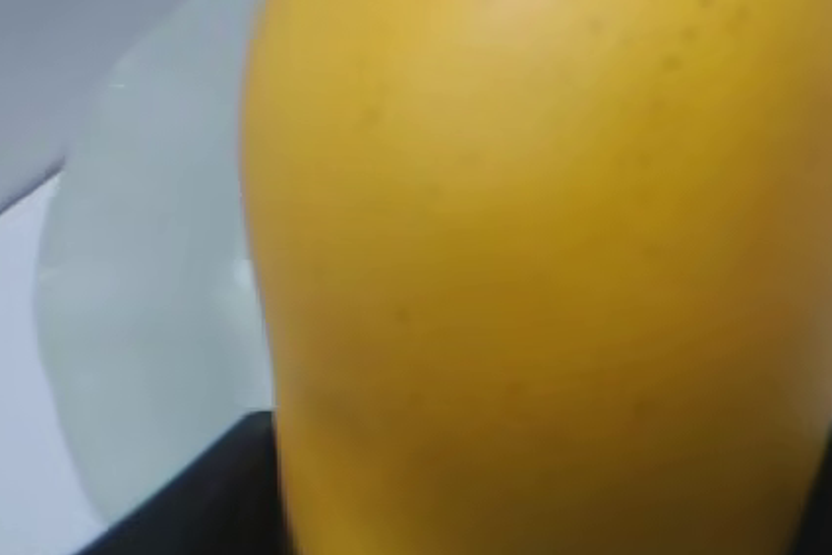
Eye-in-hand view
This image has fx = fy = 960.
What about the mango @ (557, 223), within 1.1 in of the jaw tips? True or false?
False.

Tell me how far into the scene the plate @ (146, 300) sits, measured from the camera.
12.6 in, roughly.

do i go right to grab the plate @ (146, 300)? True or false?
False.

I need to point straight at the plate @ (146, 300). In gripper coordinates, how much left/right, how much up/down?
Shift 5.0 in left and 2.5 in down.

